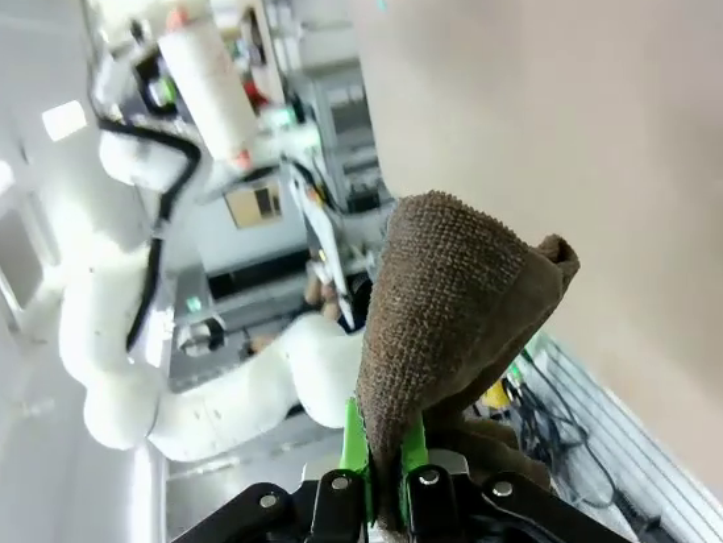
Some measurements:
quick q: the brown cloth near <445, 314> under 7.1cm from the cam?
nope
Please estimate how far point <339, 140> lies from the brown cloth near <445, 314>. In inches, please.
82.4in
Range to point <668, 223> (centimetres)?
25.8cm
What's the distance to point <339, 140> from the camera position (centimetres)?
212.2cm
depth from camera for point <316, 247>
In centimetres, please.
269.2cm
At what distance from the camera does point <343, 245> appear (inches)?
92.2in
